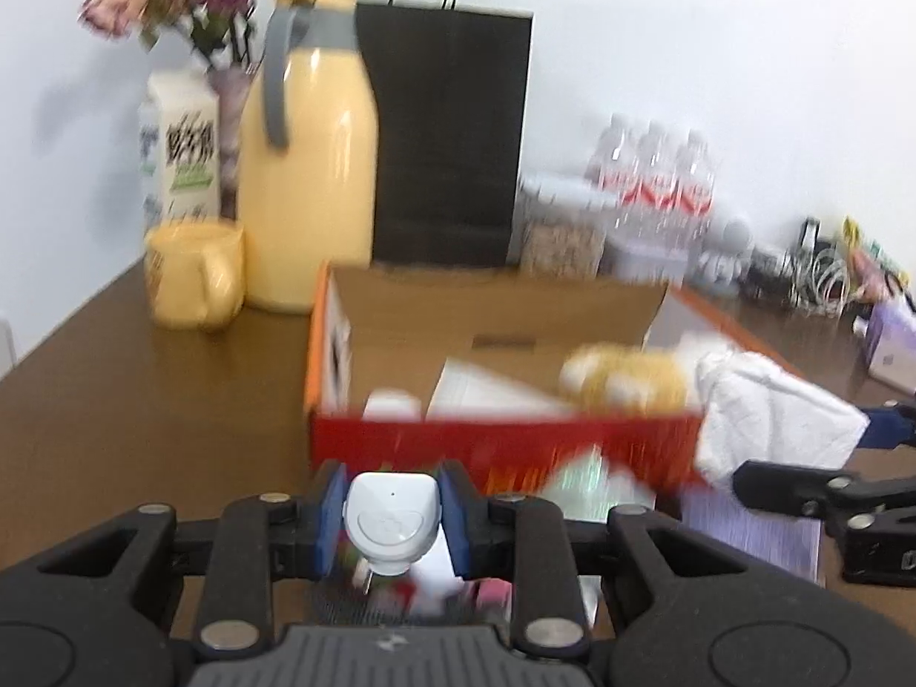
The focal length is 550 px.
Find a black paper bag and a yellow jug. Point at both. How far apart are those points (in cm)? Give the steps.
Black paper bag: at (450, 139), depth: about 61.4 cm
Yellow jug: at (309, 176), depth: about 48.7 cm
Difference in the image plane: about 16.6 cm
Depth difference = 61.4 - 48.7 = 12.7 cm
Total distance = sqrt(difference in the image plane^2 + depth difference^2) = sqrt(16.6^2 + 12.7^2) = 20.9 cm
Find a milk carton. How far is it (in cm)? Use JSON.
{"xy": [179, 153], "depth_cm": 54.9}
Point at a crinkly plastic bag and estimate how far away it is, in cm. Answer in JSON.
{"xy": [584, 487], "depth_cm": 24.0}
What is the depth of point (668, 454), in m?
0.280
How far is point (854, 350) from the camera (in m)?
0.574
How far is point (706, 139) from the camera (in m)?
0.706
